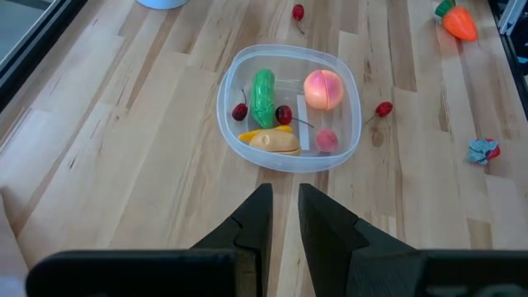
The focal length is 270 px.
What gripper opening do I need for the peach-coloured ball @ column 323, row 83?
0.050 meters

